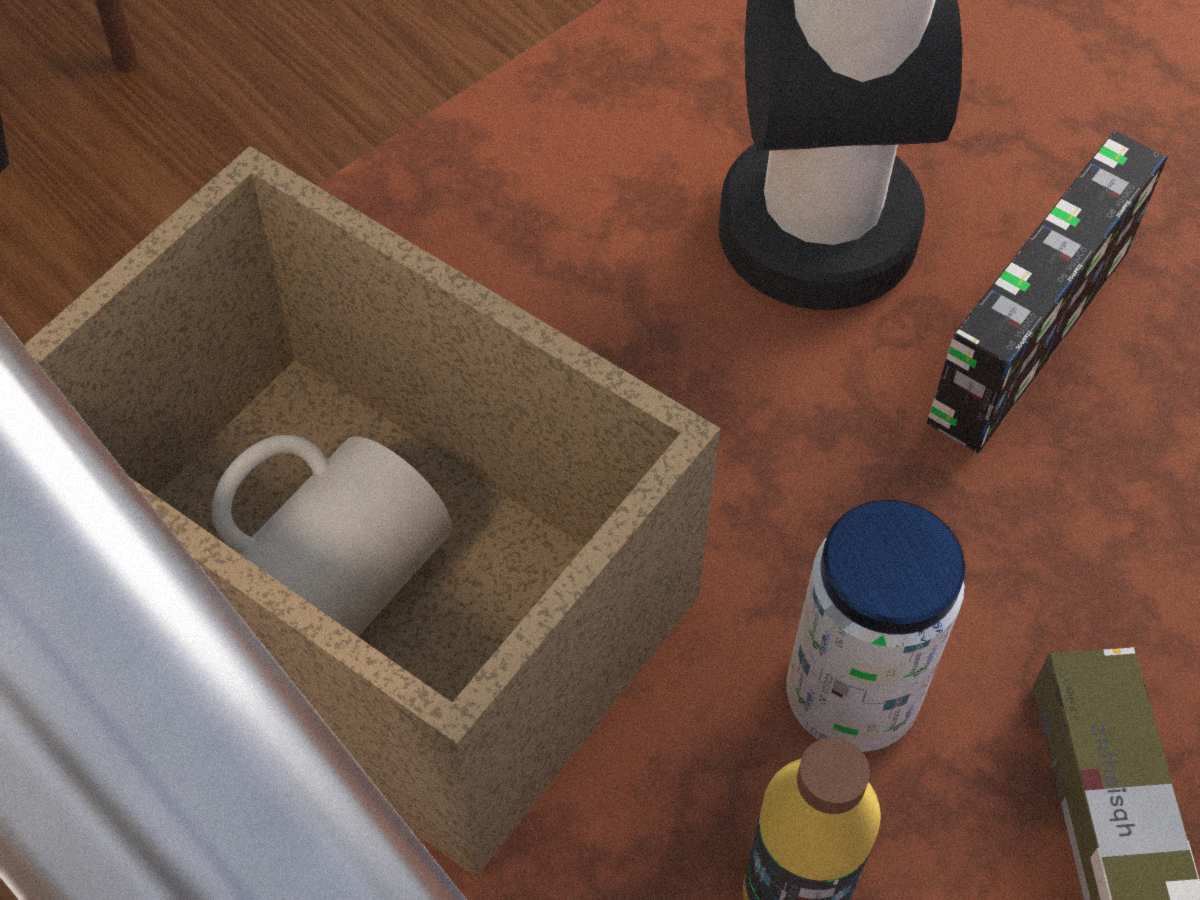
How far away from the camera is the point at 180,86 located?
6.768ft

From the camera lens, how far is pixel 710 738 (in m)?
0.929

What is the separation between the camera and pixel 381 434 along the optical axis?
1.027 m

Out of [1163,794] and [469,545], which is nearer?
[1163,794]

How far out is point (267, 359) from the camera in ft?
3.374

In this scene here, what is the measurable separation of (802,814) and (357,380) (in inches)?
15.64

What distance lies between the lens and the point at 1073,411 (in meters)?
1.045

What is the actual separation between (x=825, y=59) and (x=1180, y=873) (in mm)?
454

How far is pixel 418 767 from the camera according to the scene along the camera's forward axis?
80.7cm

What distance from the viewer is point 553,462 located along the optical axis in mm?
937

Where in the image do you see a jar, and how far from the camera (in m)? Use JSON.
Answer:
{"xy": [875, 623], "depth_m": 0.806}

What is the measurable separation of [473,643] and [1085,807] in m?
0.330

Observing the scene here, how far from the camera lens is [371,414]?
1.035 m

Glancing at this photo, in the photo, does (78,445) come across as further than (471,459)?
No

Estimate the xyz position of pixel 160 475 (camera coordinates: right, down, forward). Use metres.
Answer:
(-0.250, 0.014, 0.996)

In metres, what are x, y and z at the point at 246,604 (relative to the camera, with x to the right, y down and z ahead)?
(-0.160, 0.070, 0.792)

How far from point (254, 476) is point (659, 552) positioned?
0.911 feet

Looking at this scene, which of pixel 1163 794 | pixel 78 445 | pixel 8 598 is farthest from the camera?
pixel 1163 794

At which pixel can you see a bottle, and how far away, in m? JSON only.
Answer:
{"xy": [814, 827], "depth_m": 0.764}
